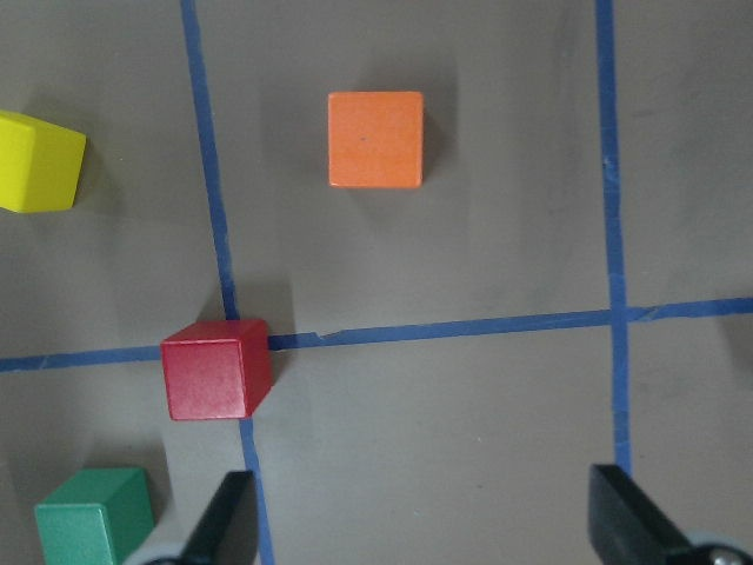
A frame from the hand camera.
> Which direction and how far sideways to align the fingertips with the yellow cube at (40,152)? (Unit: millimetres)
left: 203 millimetres
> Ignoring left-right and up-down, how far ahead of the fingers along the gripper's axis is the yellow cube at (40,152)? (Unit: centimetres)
approx. 16 centimetres
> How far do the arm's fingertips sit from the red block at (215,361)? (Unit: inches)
approx. 7 inches
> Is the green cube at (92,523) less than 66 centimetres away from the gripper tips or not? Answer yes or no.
yes
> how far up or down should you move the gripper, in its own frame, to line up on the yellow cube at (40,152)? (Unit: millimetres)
up: 114 millimetres
